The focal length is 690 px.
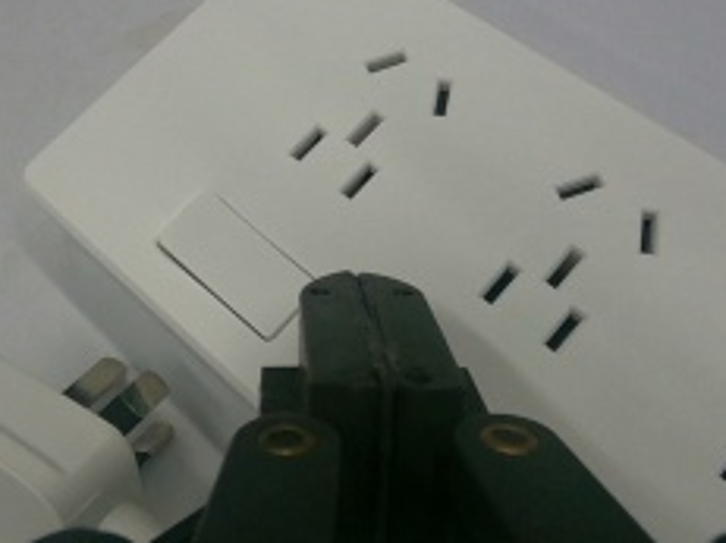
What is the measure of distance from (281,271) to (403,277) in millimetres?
21

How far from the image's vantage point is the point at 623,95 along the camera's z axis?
0.160 metres

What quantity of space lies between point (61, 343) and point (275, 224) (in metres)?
0.058

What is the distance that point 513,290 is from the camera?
11.8 centimetres

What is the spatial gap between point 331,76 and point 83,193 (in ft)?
0.175

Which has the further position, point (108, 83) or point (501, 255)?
point (108, 83)

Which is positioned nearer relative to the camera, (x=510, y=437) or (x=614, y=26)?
(x=510, y=437)

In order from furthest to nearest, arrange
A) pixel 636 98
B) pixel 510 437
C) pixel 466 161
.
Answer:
pixel 636 98 > pixel 466 161 > pixel 510 437

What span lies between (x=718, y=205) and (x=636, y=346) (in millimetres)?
30

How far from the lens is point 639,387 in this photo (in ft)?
0.365

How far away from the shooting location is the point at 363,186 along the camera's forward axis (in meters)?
0.126

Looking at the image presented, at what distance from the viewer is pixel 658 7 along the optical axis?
169 millimetres

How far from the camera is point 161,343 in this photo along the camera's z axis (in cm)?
14.1

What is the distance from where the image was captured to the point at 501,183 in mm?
125

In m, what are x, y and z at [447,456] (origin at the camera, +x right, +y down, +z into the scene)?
(0.009, 0.020, 0.074)

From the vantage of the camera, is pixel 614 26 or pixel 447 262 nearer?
pixel 447 262

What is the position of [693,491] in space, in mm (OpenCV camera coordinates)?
(49, 33, 105)

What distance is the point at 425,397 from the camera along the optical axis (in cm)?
7.6

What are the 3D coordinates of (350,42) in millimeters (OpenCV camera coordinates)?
(-3, -46, 138)

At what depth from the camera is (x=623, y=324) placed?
0.115 meters

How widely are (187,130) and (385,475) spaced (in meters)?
0.083

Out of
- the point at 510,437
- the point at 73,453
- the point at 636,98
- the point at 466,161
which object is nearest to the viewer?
the point at 510,437

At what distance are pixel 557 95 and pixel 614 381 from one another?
5.4cm
